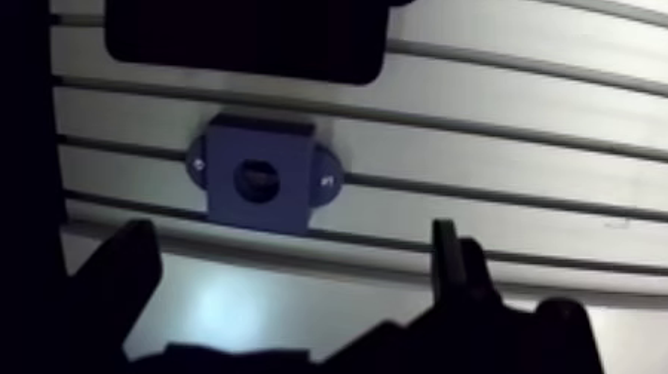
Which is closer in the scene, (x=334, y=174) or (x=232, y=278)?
(x=334, y=174)

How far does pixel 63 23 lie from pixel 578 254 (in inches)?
17.61

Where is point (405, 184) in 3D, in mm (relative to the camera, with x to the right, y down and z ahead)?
(53, -2, 420)

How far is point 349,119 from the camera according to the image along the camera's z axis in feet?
1.308

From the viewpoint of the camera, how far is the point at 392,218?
426mm

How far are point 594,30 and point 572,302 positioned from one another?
29.2 cm

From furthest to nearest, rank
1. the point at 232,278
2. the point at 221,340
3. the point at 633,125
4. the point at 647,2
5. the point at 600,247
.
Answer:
the point at 221,340 → the point at 232,278 → the point at 600,247 → the point at 633,125 → the point at 647,2

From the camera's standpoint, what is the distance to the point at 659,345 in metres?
0.432

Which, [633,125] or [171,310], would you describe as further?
[171,310]

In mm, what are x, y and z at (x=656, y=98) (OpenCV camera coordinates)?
(230, -63, 357)

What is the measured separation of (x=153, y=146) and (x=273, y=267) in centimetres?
13.5

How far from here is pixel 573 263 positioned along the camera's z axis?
0.426m

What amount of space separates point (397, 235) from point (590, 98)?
0.576 feet

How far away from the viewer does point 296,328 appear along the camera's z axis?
18.43 inches

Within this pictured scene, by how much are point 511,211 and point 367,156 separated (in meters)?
0.115

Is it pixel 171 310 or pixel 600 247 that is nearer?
pixel 600 247

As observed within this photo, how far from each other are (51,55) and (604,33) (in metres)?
0.418

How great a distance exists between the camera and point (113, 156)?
43.8 cm

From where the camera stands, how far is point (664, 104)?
35.8cm

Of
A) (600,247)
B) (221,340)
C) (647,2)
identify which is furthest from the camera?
(221,340)

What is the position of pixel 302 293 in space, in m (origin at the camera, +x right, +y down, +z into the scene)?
(-0.026, 0.085, 0.452)

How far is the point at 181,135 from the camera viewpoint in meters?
0.422

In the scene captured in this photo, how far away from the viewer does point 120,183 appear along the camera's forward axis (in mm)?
448
